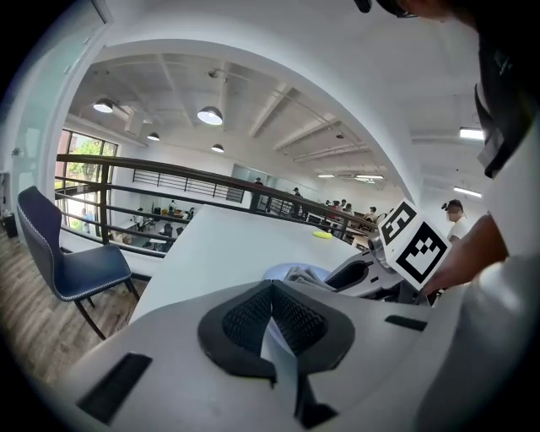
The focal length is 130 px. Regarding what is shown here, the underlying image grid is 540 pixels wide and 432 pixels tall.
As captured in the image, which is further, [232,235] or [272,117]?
[272,117]

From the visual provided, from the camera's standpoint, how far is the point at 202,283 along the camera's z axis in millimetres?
204

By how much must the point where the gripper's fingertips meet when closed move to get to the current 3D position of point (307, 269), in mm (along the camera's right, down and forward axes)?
(56, 37, 95)

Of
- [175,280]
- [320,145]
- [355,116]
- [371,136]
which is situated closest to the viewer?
[175,280]

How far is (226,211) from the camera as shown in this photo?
2.703ft

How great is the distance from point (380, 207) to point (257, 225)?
20.589 ft

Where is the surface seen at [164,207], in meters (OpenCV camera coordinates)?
(-5.866, -0.564, 5.908)

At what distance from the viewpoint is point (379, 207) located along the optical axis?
15.113ft

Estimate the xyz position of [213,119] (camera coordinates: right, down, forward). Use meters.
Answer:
(-1.153, -1.982, 2.070)

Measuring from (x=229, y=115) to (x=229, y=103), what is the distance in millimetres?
774

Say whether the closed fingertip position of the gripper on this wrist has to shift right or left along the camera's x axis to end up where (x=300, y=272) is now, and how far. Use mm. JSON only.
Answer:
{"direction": "right", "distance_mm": 42}

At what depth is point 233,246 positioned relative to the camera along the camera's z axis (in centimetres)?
38.5

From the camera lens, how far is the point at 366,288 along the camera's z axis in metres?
0.130

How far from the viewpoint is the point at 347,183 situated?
5781 mm

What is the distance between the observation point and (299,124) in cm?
401.2

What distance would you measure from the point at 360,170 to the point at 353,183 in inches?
35.90

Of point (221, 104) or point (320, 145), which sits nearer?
point (221, 104)

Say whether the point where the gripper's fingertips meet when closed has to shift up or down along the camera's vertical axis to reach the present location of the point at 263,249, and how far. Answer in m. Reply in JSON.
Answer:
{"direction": "down", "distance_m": 0.057}

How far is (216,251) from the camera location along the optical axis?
1.065 feet

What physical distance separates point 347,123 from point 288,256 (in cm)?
192.3

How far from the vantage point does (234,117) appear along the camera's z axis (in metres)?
4.345

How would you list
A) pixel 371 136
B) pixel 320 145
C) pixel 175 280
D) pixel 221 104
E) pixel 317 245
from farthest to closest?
1. pixel 320 145
2. pixel 221 104
3. pixel 371 136
4. pixel 317 245
5. pixel 175 280

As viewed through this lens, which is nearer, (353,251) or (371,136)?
(353,251)

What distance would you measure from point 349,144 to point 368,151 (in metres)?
0.713

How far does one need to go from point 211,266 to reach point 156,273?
115mm

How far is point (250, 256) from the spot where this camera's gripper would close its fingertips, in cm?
26.3

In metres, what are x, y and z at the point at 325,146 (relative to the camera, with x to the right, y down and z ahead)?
(2.318, -2.987, 4.704)
